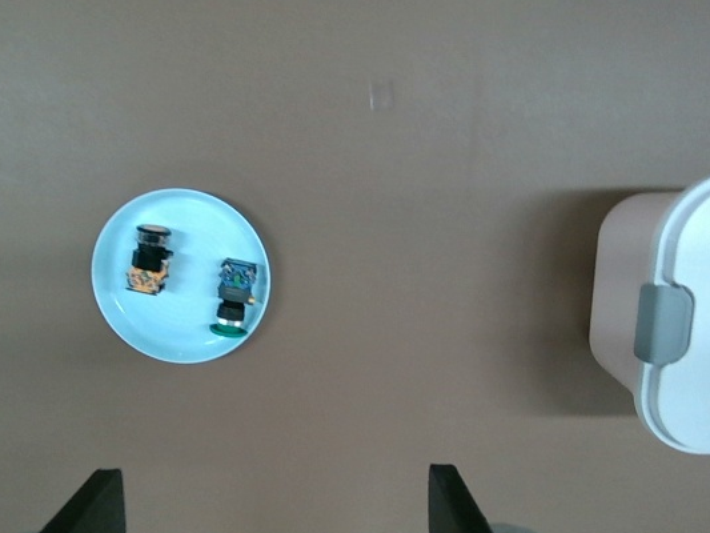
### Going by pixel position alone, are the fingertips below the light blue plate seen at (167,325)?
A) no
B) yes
B

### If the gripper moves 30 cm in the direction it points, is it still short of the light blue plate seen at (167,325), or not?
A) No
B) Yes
B

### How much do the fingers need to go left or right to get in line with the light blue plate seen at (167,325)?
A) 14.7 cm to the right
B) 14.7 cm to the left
B

